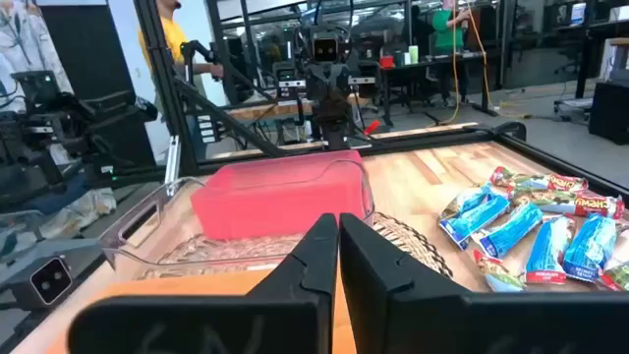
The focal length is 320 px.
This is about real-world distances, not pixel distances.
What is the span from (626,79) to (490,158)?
3.42 meters

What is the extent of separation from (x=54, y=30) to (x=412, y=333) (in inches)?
125.27

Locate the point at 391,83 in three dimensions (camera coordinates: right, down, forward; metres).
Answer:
(1.093, -1.257, 4.406)

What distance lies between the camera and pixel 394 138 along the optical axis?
0.80 metres

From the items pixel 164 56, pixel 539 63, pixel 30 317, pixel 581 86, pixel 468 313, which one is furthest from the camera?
pixel 539 63

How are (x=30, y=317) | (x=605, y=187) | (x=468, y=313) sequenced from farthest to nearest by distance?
(x=605, y=187)
(x=30, y=317)
(x=468, y=313)

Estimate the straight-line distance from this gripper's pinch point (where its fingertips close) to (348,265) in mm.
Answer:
21

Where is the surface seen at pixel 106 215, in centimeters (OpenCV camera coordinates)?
(-185.1, 37.3, 286.1)

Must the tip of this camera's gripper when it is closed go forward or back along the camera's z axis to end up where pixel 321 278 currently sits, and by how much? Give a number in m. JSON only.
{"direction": "back", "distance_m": 0.046}

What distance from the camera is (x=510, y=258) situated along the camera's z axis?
1.154ft

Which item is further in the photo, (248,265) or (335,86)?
(335,86)

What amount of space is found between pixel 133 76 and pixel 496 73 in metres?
4.57

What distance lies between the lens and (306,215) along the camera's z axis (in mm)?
441

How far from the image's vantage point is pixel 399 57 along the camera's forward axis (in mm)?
4032

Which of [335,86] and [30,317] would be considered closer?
[30,317]

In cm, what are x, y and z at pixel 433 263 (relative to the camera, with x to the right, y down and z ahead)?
(13.7, 10.0, 35.9)

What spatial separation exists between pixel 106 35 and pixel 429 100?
13.463ft

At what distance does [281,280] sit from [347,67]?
1.790 feet

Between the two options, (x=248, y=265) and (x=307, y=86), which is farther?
(x=307, y=86)

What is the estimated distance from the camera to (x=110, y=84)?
262.7cm

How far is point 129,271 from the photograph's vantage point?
426mm

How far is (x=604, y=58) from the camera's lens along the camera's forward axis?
3.45 m

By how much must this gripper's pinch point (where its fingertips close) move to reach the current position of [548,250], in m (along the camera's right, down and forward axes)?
(0.232, 0.059, 0.215)

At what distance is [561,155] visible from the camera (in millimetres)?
2668

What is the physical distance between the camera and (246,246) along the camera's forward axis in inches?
17.35

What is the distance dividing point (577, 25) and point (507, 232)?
447.9 centimetres

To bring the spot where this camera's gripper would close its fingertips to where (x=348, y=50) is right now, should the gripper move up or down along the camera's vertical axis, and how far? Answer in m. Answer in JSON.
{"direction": "up", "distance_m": 0.247}
